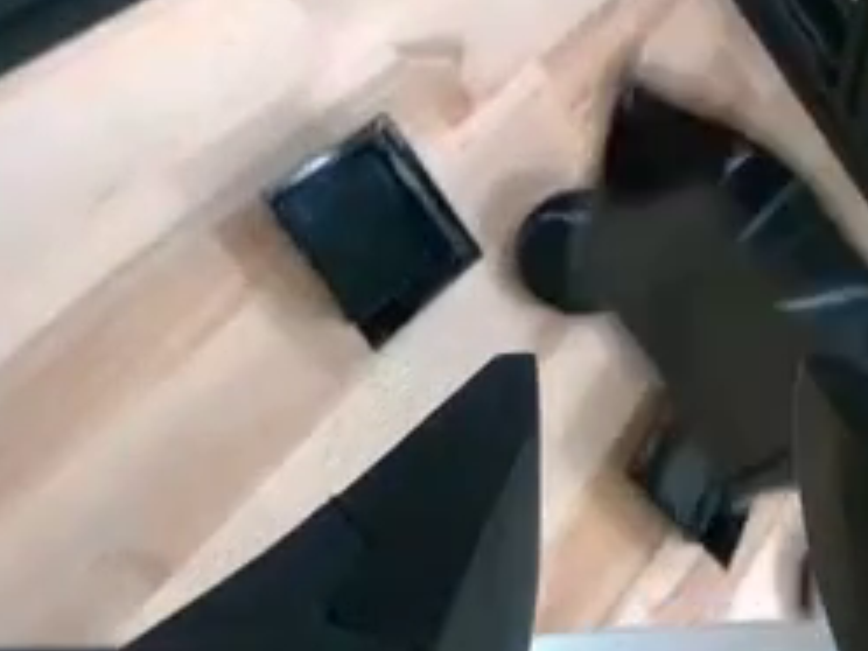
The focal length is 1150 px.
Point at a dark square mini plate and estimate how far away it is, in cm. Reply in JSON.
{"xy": [362, 211], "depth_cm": 38.4}
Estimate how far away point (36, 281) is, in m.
0.316
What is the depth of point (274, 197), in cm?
37.0
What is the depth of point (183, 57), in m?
0.368
